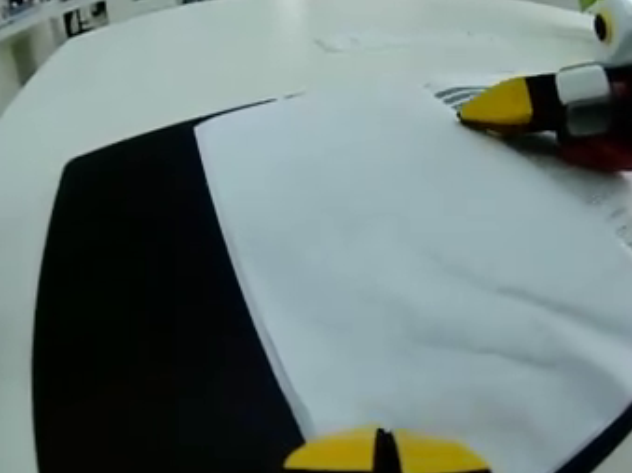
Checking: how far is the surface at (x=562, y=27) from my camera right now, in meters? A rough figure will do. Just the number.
0.72
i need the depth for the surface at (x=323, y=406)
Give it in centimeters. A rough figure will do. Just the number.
13
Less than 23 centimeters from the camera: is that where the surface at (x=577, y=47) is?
No.
